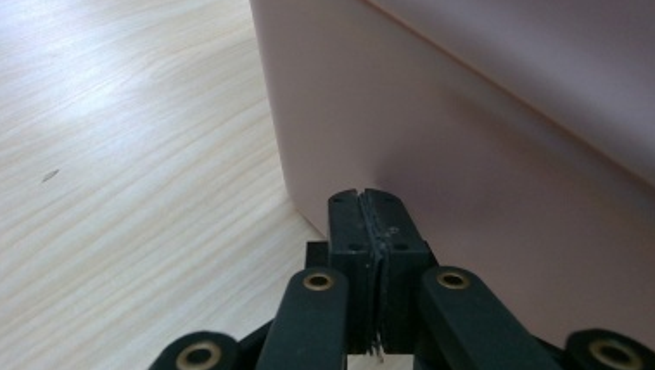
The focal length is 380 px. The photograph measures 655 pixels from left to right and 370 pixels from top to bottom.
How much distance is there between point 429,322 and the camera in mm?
67

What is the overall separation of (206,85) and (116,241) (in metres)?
0.108

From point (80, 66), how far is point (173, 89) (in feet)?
0.226

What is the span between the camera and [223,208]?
0.614ft

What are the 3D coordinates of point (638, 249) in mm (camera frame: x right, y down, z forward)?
(49, 10, 58)

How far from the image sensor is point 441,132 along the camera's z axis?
0.251 feet

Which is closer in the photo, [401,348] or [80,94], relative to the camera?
[401,348]

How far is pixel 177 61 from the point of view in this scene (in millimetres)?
247

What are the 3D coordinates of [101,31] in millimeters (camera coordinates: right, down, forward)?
(-159, -108, 265)

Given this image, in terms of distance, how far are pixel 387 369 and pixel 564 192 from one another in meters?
0.112

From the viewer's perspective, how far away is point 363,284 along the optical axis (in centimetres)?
7.9

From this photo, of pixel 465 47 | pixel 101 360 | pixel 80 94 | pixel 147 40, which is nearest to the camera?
pixel 465 47

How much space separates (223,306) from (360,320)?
9.9 cm

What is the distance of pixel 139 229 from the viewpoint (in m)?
0.181

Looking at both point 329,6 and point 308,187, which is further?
point 308,187

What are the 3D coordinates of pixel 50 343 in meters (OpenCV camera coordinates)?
(-0.115, 0.066, 0.154)

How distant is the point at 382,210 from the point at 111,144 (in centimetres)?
18.0

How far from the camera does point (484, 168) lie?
0.073 m

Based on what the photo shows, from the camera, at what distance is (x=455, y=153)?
0.076 metres

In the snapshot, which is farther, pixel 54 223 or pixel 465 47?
pixel 54 223

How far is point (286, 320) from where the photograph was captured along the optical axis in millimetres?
61

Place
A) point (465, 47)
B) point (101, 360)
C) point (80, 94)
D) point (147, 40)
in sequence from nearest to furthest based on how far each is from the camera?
point (465, 47)
point (101, 360)
point (80, 94)
point (147, 40)

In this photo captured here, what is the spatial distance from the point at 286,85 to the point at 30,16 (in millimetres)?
267
